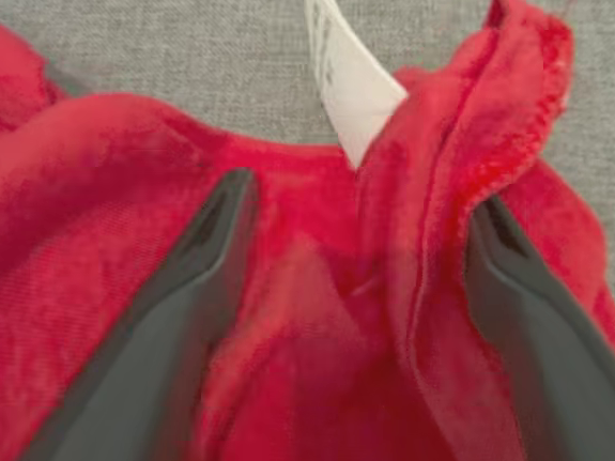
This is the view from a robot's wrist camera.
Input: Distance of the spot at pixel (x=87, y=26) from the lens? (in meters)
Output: 0.132
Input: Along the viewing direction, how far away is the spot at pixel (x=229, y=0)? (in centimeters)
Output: 12.7
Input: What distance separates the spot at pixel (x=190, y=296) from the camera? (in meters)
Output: 0.078
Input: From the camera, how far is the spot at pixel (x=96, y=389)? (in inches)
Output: 2.6
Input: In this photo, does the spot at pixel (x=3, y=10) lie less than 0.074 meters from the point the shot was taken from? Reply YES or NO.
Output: NO.
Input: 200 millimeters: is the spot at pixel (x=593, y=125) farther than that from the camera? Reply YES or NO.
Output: NO.
